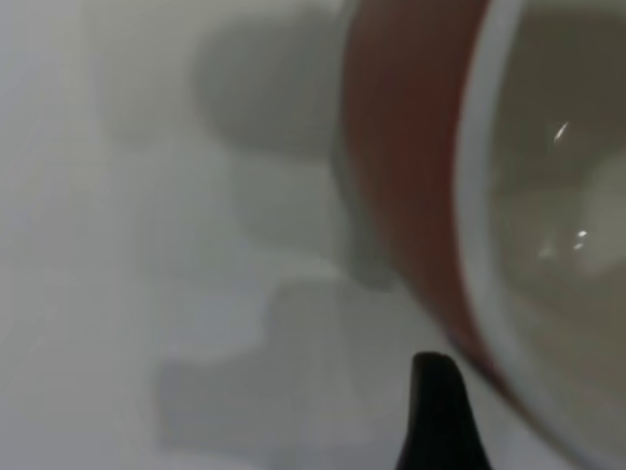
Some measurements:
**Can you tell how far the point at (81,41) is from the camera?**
Roughly 16.3 cm.

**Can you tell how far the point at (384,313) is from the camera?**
Roughly 17.9 cm.

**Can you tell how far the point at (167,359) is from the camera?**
Roughly 18.2 cm.

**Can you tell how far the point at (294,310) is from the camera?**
Roughly 17.9 cm.

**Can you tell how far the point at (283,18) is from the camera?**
Roughly 16.1 cm.

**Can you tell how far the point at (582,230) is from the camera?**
Roughly 17.4 cm.

